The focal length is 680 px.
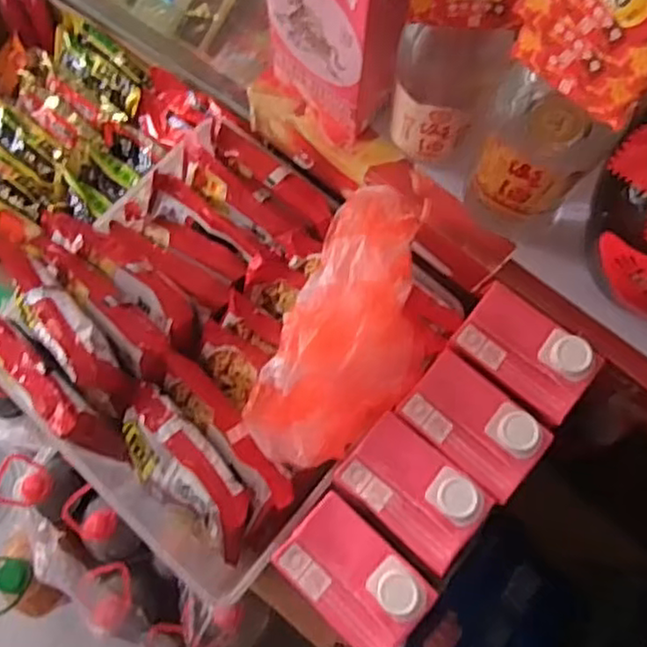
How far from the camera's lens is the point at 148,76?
798 millimetres

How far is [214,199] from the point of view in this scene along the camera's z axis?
23.21 inches

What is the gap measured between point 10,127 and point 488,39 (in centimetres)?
62.7

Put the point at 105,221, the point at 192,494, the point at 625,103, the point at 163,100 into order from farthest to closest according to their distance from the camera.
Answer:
the point at 163,100, the point at 105,221, the point at 192,494, the point at 625,103

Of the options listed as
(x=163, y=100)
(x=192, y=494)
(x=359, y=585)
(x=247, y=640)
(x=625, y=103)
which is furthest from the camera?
(x=247, y=640)

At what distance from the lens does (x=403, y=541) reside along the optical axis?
0.46 m

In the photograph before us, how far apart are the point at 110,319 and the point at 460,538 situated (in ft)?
0.96

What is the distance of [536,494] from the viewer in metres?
0.72

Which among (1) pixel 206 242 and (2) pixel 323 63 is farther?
(1) pixel 206 242

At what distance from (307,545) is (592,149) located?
0.30 meters

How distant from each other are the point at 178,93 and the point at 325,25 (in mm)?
409

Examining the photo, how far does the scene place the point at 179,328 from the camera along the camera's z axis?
53.8 centimetres

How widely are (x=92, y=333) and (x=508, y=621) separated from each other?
1.384 feet

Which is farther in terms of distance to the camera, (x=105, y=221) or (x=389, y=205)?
(x=105, y=221)

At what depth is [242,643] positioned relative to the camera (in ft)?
3.07

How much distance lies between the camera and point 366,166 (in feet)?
1.72

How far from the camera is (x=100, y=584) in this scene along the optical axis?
0.93m

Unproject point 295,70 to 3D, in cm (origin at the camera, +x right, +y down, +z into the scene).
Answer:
(-2.2, -19.9, 50.7)

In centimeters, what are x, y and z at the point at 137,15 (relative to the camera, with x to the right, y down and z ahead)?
(-22.8, -37.9, 78.1)

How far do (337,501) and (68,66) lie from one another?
0.66 m

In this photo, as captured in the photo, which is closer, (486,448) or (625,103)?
(625,103)

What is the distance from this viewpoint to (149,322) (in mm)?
525

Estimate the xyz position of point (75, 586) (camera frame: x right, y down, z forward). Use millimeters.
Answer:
(-326, 337, 915)
